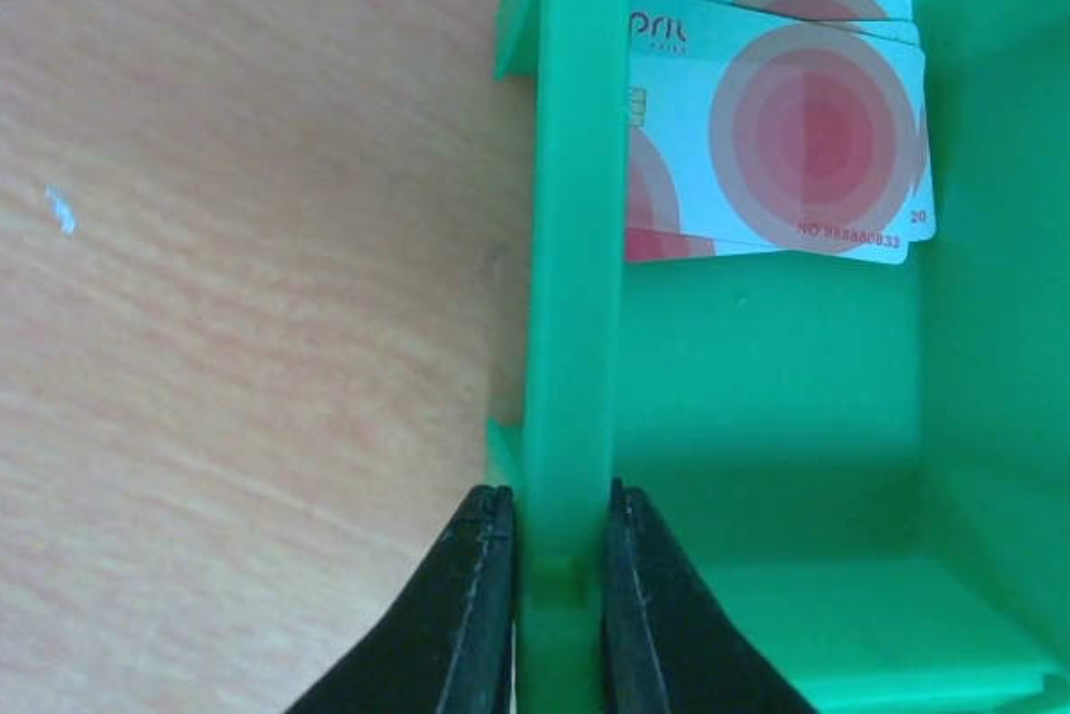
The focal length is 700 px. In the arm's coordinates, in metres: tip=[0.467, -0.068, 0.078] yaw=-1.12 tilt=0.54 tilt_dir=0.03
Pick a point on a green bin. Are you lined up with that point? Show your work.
Green bin: pixel (884, 453)
Spot straight below the gripper: (559, 527)
Error right in the image ≈ 0.099 m
Error up in the image ≈ -0.007 m (measured parallel to the ground, though from here the point appears above the landing spot)
Image right, in the arm's axes = (cos(yaw), sin(yaw)) = (cos(-1.12), sin(-1.12)) = (0.436, -0.900)
Image up, in the arm's axes = (-sin(yaw), cos(yaw)) = (0.900, 0.436)
Move = error right × image right + error up × image up = 0.099 × (0.436, -0.900) + (-0.007) × (0.900, 0.436) = (0.037, -0.092) m
Target = tip + move = (0.467, -0.068) + (0.037, -0.092) = (0.504, -0.160) m
Length of the move = √(0.037² + (-0.092)²) = 0.099 m
Lined up (within 0.02 m)? 0.099 ≥ 0.02, so no
